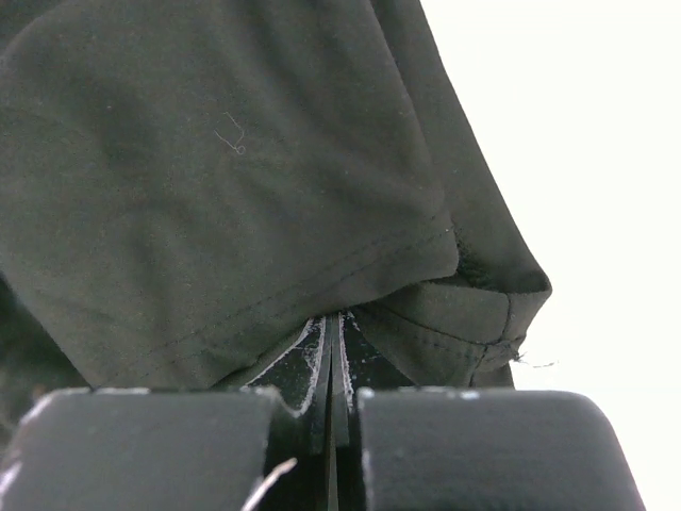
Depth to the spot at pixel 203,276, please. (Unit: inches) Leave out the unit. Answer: 5.4
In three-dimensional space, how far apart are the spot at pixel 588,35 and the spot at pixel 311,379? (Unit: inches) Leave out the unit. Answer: 4.8
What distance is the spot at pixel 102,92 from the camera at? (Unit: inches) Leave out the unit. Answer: 5.1
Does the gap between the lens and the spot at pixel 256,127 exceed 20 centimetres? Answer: No.
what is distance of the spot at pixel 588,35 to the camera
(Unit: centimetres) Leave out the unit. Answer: 11.8
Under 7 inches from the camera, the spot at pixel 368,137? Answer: Yes.
